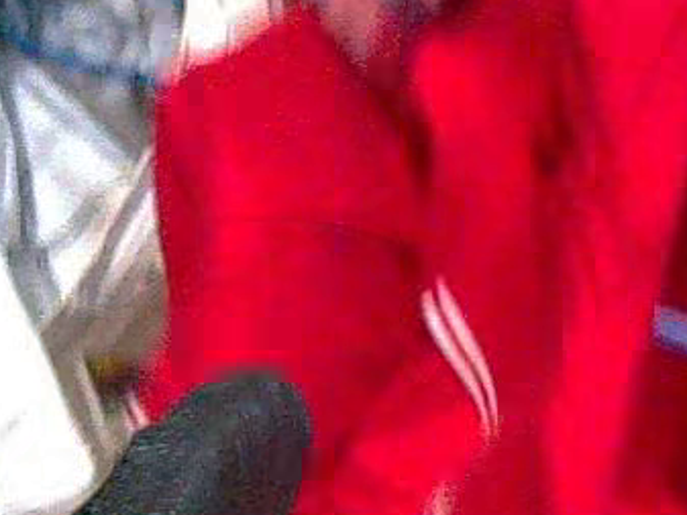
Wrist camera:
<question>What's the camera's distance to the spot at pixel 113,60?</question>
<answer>About 61.4 centimetres</answer>
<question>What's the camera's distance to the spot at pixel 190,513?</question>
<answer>About 6.9 centimetres</answer>
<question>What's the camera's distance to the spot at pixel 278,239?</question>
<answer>About 27.5 centimetres</answer>
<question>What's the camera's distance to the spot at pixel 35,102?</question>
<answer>About 65.0 centimetres</answer>
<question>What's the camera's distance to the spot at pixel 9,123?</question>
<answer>About 64.2 centimetres</answer>
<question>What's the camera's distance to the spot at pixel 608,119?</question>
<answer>About 18.5 centimetres</answer>
